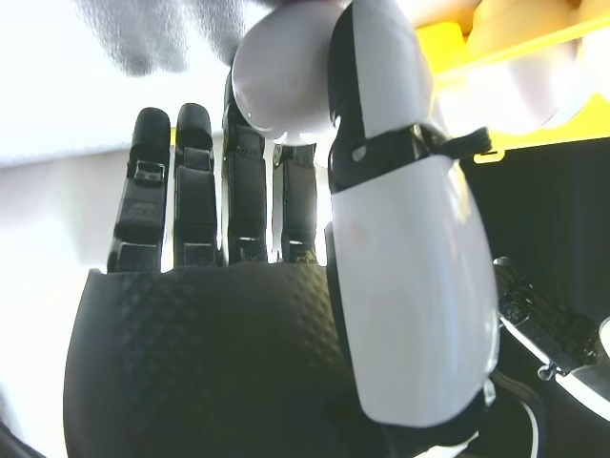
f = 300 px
The depth of the spot at x=586, y=368 is 0.22 m.
The estimated distance from the spot at x=586, y=368 to the spot at x=571, y=362 is 0.01 m.
The camera is separated from the spot at x=554, y=343 by 0.23 m.
The segment joining the spot at x=554, y=343 and the spot at x=572, y=367 has a length of 0.02 m.
The distance between the lens and the spot at x=571, y=362 is 0.22 m.
